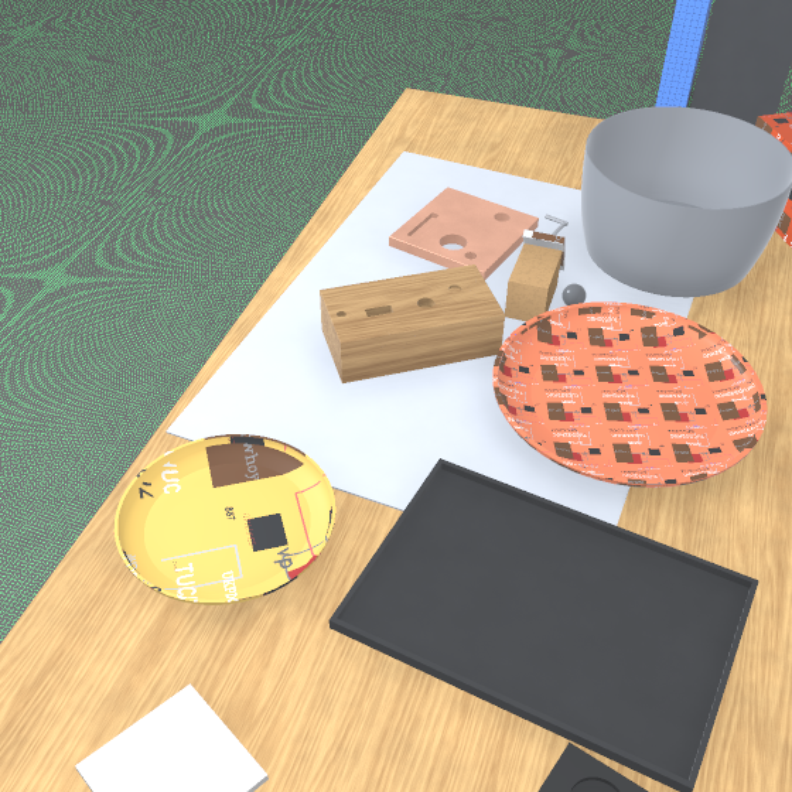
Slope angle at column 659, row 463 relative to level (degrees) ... 5 deg
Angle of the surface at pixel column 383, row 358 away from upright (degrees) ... 0 deg
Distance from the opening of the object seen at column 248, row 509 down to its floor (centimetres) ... 1.6 centimetres
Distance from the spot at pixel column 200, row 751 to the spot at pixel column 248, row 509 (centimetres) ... 22.5 centimetres
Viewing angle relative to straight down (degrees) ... 47 deg
